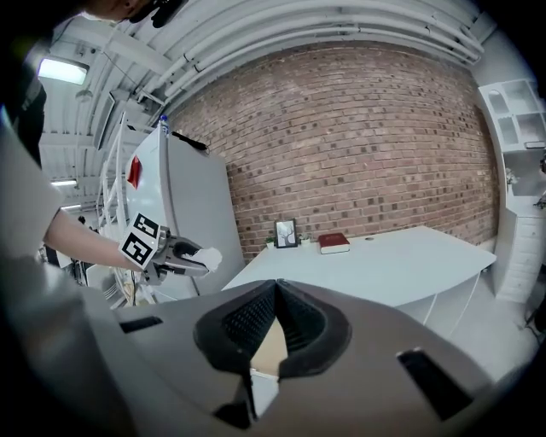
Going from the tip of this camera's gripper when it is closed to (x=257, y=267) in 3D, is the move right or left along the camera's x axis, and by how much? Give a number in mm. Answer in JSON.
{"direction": "left", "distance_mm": 101}

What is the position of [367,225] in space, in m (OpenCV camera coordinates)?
(0.614, 0.055, 0.780)

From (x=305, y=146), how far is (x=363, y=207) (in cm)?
56.9

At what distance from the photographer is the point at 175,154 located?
0.492 metres

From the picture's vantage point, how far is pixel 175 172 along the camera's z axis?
495 mm

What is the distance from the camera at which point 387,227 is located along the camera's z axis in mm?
738

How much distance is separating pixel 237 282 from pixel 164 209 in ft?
1.469

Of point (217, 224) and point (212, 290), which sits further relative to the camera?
point (217, 224)

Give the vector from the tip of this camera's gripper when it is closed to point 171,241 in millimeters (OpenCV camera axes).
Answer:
(-241, 2, 146)

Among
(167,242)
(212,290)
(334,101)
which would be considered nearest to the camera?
(167,242)

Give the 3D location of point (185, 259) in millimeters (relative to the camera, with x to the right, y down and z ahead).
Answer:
(-200, 91, 243)

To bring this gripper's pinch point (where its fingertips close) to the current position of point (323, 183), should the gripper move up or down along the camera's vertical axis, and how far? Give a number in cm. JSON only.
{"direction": "up", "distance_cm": 28.3}

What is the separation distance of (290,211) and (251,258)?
52.4 cm

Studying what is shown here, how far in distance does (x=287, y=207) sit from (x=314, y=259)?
0.415 m

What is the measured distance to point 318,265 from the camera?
0.575 meters

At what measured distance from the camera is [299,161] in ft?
2.742

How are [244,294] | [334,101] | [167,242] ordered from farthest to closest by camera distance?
1. [334,101]
2. [167,242]
3. [244,294]

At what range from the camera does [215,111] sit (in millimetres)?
943

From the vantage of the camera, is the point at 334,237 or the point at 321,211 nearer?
the point at 334,237

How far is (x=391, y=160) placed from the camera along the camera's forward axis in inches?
26.12

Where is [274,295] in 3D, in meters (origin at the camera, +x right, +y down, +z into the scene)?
(-0.002, 0.065, 0.099)

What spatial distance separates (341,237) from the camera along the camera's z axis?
740mm

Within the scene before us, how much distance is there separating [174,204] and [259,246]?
68.4 cm

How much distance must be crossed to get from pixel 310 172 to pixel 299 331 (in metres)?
0.873

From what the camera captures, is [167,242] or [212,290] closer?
[167,242]

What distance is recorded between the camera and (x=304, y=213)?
88.6 cm

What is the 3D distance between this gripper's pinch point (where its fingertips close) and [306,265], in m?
0.555
